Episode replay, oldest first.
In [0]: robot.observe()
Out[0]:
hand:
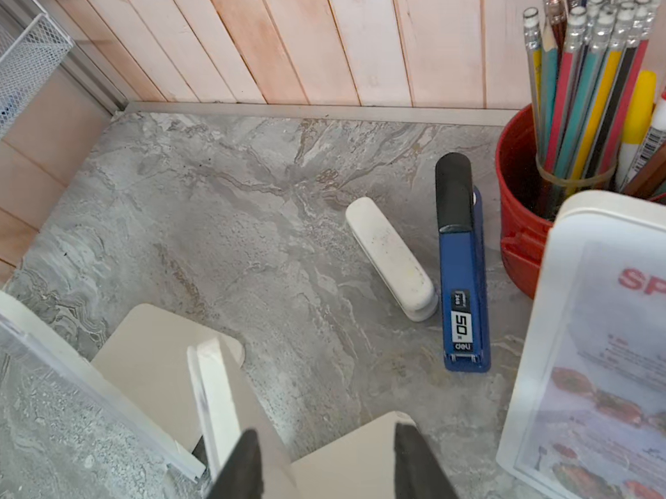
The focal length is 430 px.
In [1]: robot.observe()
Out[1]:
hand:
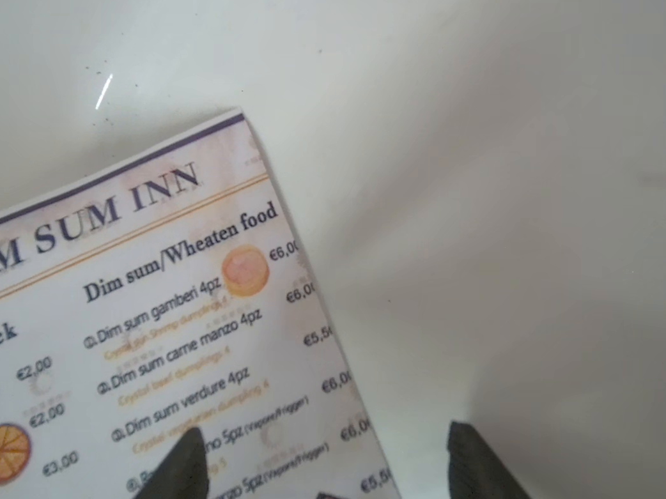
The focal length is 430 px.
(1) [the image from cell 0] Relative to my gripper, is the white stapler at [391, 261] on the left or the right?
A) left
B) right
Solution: B)
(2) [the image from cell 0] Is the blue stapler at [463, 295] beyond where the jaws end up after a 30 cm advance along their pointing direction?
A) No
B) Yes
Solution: A)
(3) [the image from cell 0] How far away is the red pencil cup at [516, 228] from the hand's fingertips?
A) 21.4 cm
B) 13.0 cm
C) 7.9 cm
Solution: A)
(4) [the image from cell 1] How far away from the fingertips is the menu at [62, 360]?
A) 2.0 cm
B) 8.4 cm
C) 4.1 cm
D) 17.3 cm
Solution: B)
